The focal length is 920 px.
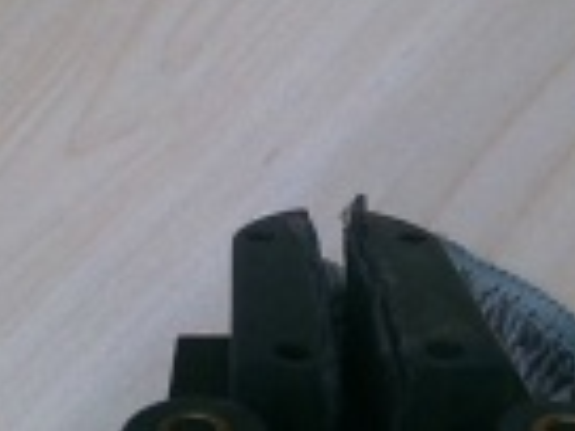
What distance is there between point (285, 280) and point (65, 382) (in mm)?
90

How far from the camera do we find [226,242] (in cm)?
17.9

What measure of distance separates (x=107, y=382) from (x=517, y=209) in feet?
0.274

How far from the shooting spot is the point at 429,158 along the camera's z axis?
180 mm

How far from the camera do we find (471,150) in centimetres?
17.9

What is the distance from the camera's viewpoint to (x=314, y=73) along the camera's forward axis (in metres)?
0.190

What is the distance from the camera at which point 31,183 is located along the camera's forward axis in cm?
18.9

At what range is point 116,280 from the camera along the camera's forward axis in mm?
179

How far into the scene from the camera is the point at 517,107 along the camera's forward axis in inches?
7.12

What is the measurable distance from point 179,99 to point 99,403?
0.213ft

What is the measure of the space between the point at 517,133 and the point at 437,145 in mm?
15

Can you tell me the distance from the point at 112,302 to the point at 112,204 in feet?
0.068

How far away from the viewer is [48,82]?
0.198 metres

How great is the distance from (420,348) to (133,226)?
109 mm

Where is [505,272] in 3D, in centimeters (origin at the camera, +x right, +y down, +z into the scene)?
(3.8, 1.0, 16.2)

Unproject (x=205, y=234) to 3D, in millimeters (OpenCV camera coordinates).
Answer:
(-16, 4, 180)

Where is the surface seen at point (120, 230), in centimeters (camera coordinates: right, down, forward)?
(-3.4, 0.3, 18.3)

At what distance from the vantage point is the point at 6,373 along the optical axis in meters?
0.174
